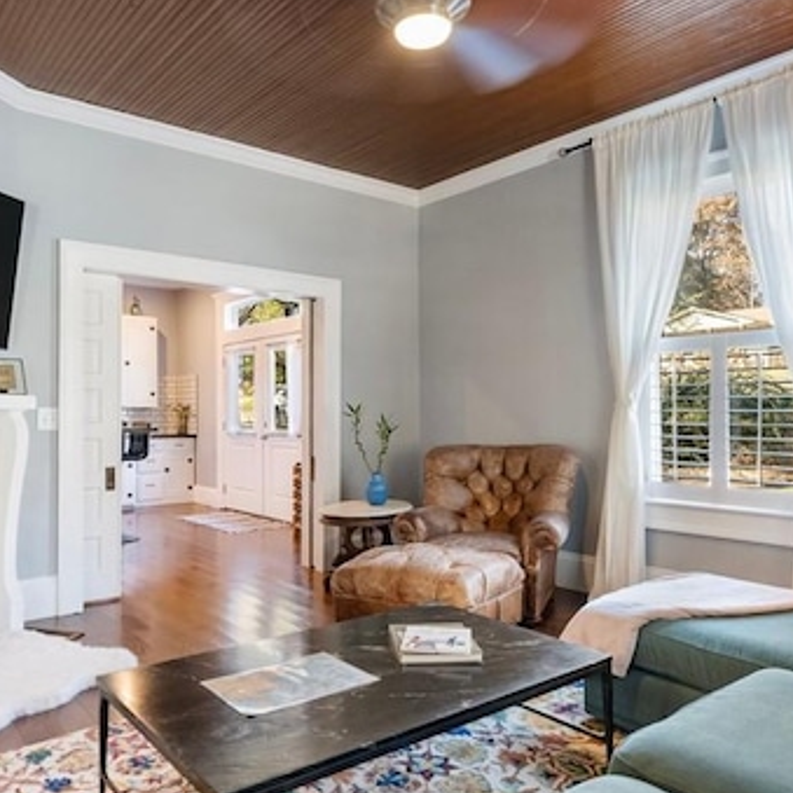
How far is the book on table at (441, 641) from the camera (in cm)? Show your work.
Endpoints: (391, 646), (477, 643)
Actual span ≈ 26.9 cm
Apparent span = √((477 − 391)² + (646 − 643)²) = 86 px
Focal length ≈ 680 px
Distance = focal length × actual span ÷ apparent span = 680 × 26.9 ÷ 86 = 212.7 cm
